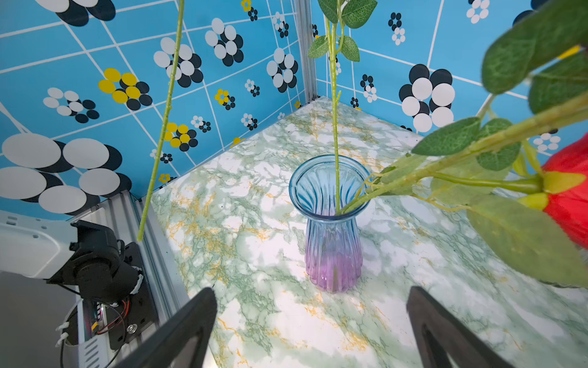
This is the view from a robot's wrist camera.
How far off is the spot at pixel x=265, y=191 from whoever took this picture?
Answer:
Approximately 0.556 metres.
Which sits further from the lens, the spot at pixel x=139, y=266 or the spot at pixel x=436, y=252?
Answer:
The spot at pixel x=139, y=266 lies farther out.
Estimate how far from the lens the spot at pixel x=137, y=89 is.
Answer:
About 0.556 metres.
Compute the depth of the spot at pixel x=194, y=198 in camera coordinates.
Answer:
It's about 0.575 metres away.
